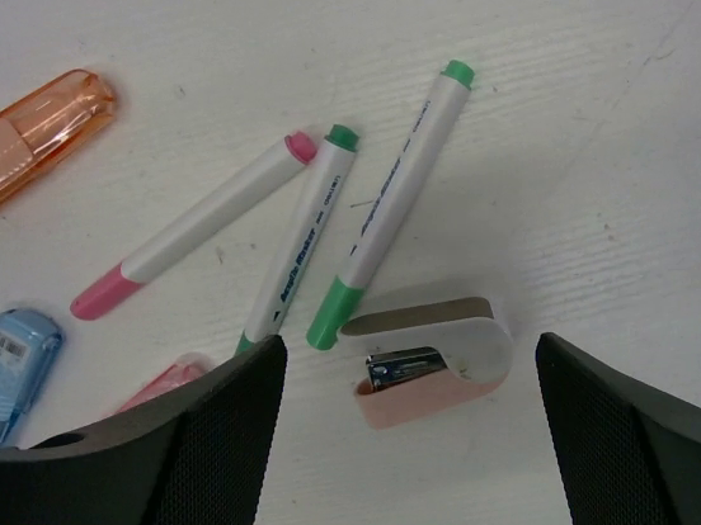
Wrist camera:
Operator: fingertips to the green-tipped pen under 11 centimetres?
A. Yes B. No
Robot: A. Yes
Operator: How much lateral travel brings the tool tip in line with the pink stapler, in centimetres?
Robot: 0.7 centimetres right.
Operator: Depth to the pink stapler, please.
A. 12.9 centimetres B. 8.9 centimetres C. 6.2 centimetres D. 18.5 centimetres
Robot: D. 18.5 centimetres
